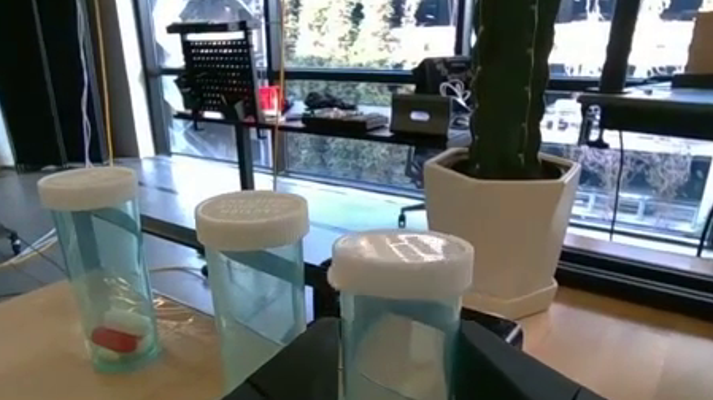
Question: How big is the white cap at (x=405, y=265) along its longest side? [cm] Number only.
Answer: 2.4

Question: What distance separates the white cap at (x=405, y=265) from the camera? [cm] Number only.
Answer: 8.6

